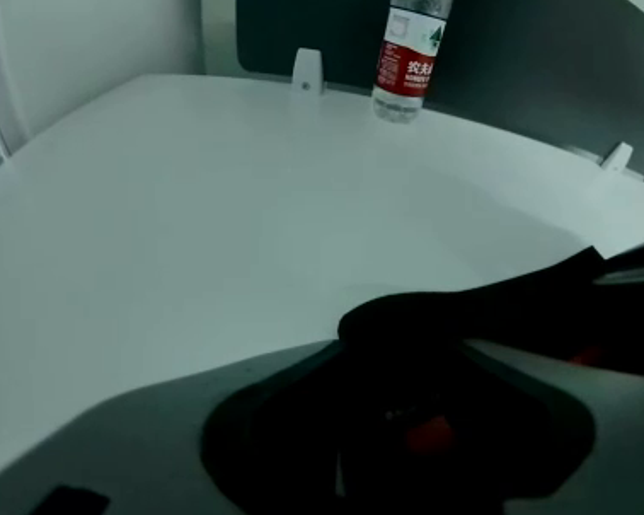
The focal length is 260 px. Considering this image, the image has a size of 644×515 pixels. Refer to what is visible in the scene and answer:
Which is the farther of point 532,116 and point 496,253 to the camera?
point 532,116

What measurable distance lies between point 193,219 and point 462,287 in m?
0.175

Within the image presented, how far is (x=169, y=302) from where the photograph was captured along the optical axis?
134mm

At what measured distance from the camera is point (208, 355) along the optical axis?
12.0cm

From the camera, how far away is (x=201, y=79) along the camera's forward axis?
13.65 inches

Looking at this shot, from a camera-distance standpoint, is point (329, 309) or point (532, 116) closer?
point (329, 309)

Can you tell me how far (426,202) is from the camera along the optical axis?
18.5 centimetres

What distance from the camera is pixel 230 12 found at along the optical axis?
1.254 feet

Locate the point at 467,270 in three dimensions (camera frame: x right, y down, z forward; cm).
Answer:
(9.1, 1.1, 14.5)

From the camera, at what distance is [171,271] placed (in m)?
0.145

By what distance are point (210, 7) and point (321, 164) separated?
513 mm

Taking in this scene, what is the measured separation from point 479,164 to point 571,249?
0.425 ft

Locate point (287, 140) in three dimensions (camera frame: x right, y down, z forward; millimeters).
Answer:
(-37, -109, 232)

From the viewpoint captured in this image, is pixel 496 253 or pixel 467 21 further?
pixel 467 21

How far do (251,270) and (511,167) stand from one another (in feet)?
0.935

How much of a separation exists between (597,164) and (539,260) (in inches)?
14.07

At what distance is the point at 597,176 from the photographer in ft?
0.764

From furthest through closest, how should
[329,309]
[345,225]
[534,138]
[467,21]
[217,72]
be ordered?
[217,72]
[534,138]
[467,21]
[345,225]
[329,309]

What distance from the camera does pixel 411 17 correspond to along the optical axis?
0.172 meters

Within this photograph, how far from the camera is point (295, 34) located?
0.262 meters

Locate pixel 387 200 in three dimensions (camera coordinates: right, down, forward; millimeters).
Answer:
(49, -43, 185)

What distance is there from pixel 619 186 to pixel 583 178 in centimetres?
10.1

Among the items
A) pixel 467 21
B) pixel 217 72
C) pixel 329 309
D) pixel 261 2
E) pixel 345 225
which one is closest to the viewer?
pixel 329 309
